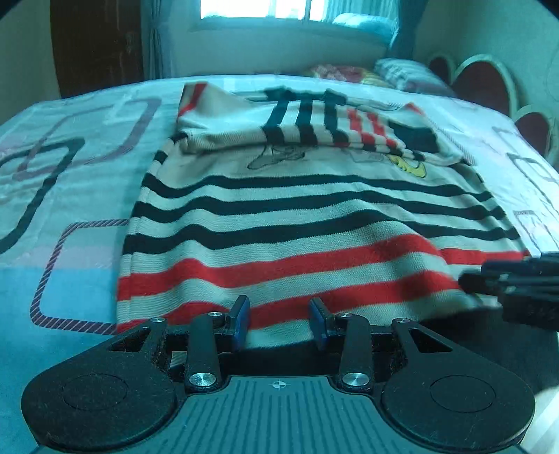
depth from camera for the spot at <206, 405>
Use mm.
52 millimetres
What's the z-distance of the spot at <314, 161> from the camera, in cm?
27.4 centimetres
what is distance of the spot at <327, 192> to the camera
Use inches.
9.4 inches
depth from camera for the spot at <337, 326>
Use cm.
10.5 centimetres
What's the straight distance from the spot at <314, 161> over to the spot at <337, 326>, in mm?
212 millimetres
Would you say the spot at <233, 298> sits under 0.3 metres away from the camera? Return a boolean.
True
